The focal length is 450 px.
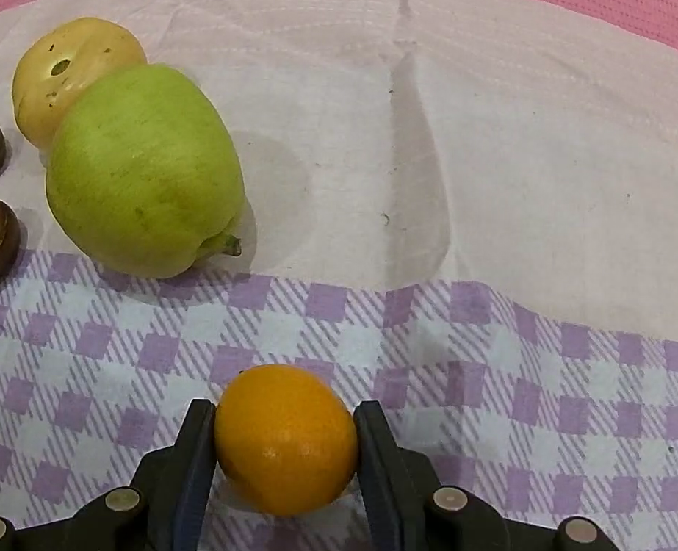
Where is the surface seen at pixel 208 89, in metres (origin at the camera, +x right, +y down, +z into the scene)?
(-0.060, -0.089, 0.197)

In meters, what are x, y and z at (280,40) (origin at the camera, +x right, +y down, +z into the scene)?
(-0.028, -0.125, 0.215)

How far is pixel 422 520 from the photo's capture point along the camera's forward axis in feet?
0.24

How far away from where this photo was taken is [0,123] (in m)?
0.19

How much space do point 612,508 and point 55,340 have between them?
0.669ft

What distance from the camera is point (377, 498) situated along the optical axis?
85 mm

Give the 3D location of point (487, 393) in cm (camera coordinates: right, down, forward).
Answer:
(4.2, 3.2, 11.8)

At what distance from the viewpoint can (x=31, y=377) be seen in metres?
0.13

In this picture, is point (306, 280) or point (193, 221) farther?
point (306, 280)

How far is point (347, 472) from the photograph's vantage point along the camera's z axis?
0.325 ft

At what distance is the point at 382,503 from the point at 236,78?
19.2 centimetres

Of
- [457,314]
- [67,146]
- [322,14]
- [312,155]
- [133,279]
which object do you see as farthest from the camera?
[322,14]

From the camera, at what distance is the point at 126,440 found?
0.410 ft

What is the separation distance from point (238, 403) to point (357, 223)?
3.26 inches

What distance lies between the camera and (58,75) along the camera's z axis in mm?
147

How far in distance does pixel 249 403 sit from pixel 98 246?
0.208ft

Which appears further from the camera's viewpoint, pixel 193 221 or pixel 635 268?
pixel 635 268

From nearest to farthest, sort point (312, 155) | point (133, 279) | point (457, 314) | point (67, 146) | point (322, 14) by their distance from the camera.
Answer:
point (67, 146), point (457, 314), point (133, 279), point (312, 155), point (322, 14)

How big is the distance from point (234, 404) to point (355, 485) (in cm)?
4.6

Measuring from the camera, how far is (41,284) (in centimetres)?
14.9

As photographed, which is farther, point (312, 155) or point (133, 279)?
point (312, 155)

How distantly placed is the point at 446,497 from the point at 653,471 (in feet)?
0.35

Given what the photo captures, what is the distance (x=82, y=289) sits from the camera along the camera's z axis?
0.486 ft
